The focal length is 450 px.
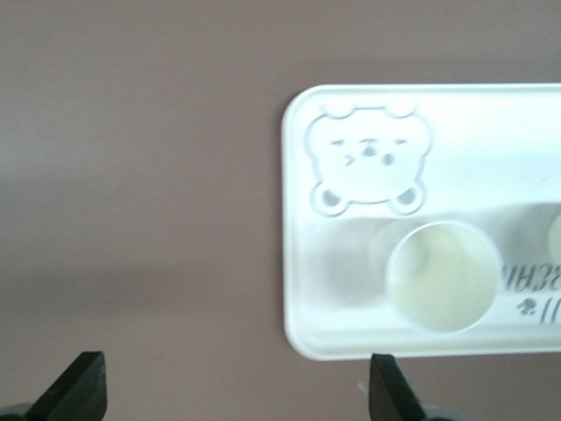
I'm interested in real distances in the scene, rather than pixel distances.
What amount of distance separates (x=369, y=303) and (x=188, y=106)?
0.218m

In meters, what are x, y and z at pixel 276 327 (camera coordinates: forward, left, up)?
(0.377, 0.004, -0.098)

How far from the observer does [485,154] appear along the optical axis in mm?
370

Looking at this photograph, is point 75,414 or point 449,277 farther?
point 449,277

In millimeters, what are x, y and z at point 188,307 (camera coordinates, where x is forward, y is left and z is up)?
(371, 76, -81)

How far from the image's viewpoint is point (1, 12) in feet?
1.103

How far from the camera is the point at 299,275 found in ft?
1.214

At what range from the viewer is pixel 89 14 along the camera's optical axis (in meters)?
0.341

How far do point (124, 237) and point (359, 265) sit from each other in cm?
19.4

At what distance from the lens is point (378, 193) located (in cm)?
36.8

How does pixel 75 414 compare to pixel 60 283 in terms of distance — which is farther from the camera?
pixel 60 283

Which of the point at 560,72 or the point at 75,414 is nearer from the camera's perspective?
the point at 75,414

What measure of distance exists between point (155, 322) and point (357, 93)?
0.249 meters

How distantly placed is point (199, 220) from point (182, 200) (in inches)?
0.86

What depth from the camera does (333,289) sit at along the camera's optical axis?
374 mm

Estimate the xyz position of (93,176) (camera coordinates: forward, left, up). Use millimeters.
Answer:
(354, 150, 27)

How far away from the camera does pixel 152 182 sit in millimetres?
358

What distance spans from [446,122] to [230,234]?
197 mm

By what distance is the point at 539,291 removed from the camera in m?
0.387

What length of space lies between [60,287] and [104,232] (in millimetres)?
59

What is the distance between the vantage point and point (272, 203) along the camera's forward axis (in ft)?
1.200
